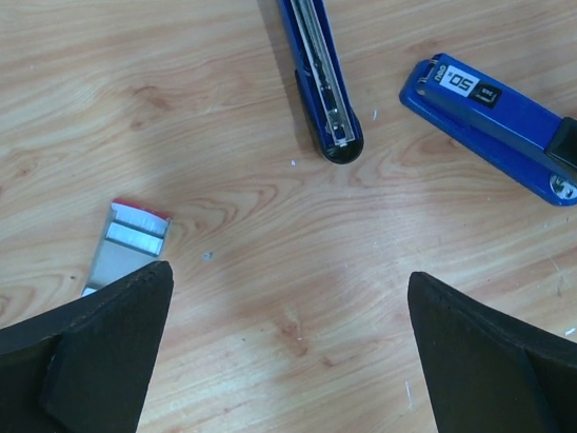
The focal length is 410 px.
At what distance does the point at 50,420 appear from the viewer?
76 millimetres

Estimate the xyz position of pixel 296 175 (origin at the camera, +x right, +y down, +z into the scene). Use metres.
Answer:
(0.005, -0.027, 0.275)

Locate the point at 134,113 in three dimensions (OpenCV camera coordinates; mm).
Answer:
(-98, -65, 261)

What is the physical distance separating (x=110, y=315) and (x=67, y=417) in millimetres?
25

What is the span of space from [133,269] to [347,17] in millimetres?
216

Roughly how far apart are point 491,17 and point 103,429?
1.060 ft

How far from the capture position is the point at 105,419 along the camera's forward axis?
3.91 inches

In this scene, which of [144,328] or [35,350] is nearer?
[35,350]

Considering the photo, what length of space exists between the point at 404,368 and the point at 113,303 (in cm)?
24.4

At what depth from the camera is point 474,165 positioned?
28.9cm

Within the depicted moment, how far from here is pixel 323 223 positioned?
0.279 meters

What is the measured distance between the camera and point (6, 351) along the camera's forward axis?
0.226 feet

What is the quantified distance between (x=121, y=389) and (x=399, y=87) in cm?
24.8

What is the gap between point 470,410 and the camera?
95mm

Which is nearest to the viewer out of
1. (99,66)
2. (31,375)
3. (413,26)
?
(31,375)

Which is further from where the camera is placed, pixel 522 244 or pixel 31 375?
pixel 522 244

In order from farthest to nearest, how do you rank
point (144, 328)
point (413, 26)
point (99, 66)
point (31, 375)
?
point (413, 26) → point (99, 66) → point (144, 328) → point (31, 375)

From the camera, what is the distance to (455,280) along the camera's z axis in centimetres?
29.2

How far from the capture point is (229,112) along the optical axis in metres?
0.268

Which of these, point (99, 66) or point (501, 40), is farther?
point (501, 40)

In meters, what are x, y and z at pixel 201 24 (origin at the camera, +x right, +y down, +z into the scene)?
(-0.055, -0.122, 0.263)

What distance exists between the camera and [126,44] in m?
0.258

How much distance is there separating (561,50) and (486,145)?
92 millimetres
